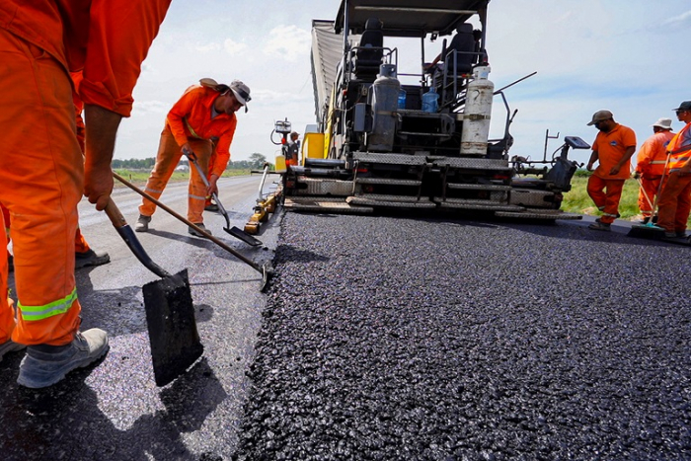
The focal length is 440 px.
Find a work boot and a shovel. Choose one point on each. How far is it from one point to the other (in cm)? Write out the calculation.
Work boot: at (60, 358), depth ≈ 153.6 cm
Shovel: at (163, 311), depth ≈ 160.2 cm
Difference in the image plane ≈ 36.7 cm
Depth difference = 160.2 − 153.6 = 6.6 cm
Total distance = √(difference in the image plane² + depth difference²) = √(36.7² + 6.6²) = 37.3 cm
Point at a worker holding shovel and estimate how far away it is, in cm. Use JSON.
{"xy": [195, 143], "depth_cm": 358.9}
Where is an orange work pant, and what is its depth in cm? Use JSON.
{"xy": [167, 170], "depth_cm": 360.8}
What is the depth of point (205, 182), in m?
3.44
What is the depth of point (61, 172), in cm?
148.1
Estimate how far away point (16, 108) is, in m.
1.40
